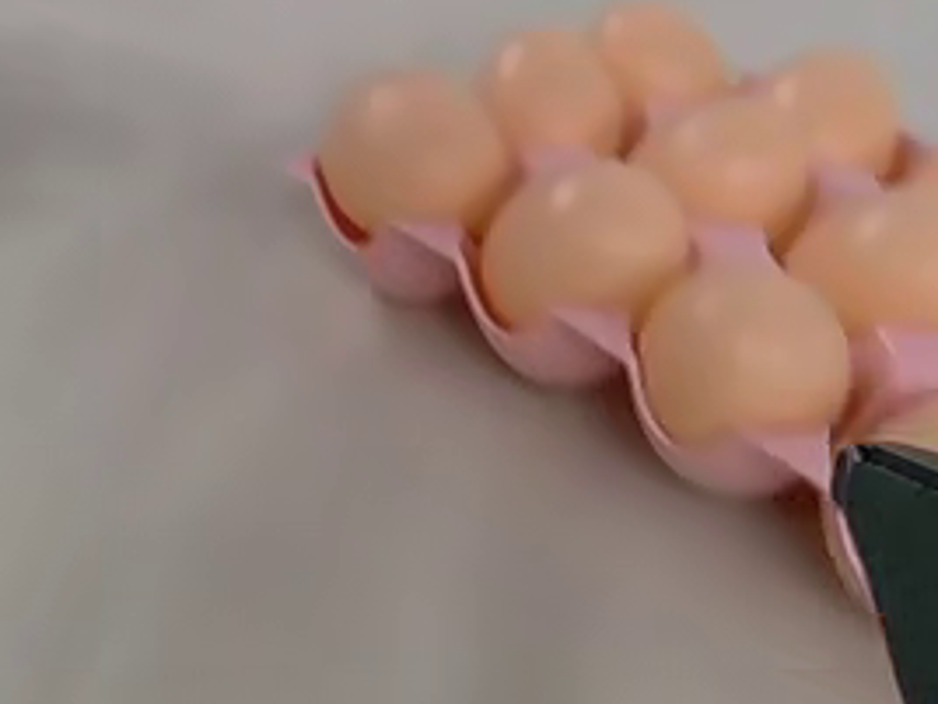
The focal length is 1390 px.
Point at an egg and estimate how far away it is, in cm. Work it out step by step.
Location: (593, 232)
Edge pixels: (481, 253), (686, 232)
Size in the image = √((686 - 481)² + (253 - 232)²) = 206 px
Physical size ≈ 4.3 cm
Depth = focal length × physical size / size in the image = 1390 × 4.3 / 206 = 29.0 cm
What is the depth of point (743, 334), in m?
0.263
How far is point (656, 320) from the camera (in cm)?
27.6
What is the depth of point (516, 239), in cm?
29.2
